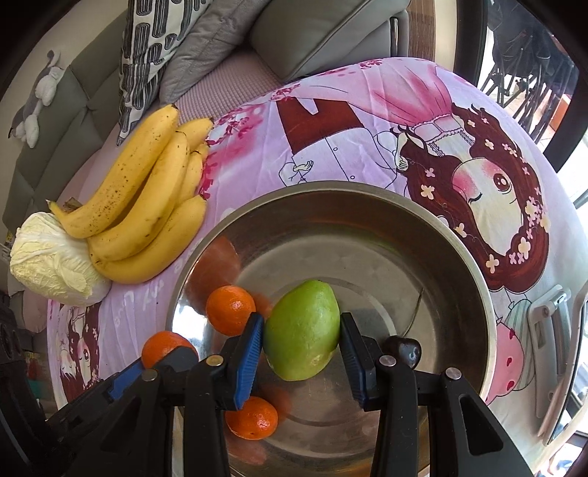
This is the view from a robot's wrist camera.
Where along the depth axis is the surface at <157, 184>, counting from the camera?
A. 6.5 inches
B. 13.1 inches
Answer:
A
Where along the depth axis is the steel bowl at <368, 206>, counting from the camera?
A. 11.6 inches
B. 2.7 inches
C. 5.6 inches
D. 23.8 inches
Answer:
C
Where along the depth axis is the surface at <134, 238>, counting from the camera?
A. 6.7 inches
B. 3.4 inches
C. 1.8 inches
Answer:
A
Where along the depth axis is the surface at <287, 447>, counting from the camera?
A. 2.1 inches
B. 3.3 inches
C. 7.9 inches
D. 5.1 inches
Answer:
D
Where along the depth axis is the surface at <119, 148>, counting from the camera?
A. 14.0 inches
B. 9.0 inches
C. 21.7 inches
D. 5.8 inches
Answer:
A
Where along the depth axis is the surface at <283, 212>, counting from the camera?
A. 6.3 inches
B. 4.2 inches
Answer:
A
